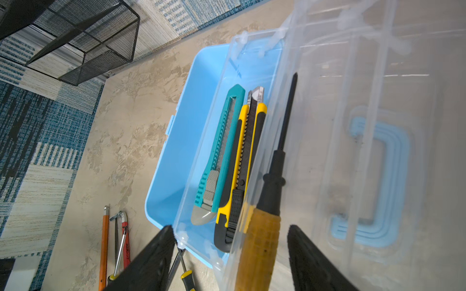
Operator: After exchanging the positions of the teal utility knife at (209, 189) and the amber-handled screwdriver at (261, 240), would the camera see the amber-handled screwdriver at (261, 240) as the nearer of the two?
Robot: no
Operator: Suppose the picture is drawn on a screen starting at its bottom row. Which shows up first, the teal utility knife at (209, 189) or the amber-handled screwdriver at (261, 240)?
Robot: the amber-handled screwdriver
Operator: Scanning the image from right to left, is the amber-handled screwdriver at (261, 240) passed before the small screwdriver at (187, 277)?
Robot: yes
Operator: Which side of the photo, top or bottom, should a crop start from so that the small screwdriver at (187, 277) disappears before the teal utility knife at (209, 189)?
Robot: bottom
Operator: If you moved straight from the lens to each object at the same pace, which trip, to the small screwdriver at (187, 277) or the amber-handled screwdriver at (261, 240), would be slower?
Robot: the small screwdriver
